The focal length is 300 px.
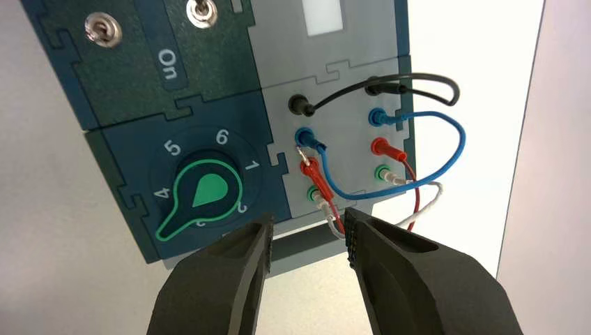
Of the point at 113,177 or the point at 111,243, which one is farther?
the point at 111,243

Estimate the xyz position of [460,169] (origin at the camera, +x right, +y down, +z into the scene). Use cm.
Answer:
(20.2, 0.0, 35.0)

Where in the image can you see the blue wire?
[456,155]

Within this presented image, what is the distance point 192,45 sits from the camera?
177 mm

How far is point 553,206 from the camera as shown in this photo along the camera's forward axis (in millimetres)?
336

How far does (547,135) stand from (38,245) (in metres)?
0.535

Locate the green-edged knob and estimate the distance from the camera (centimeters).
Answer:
(208, 192), 18.5 centimeters

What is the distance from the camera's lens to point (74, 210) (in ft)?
0.887

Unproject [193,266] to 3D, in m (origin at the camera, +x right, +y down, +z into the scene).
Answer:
(-0.026, 0.026, 0.079)

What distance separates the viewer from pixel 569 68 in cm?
29.6

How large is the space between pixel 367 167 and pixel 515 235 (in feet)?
0.979

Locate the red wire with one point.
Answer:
(338,218)

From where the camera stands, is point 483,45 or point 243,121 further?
point 483,45

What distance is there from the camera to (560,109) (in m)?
0.310

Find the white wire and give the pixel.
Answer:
[431,203]

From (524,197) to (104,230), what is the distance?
48.0cm

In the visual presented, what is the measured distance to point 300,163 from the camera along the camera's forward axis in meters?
0.217

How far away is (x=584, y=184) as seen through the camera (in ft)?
0.995

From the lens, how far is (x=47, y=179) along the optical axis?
0.256 m

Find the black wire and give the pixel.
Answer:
[417,76]

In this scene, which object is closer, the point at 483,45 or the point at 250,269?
the point at 250,269
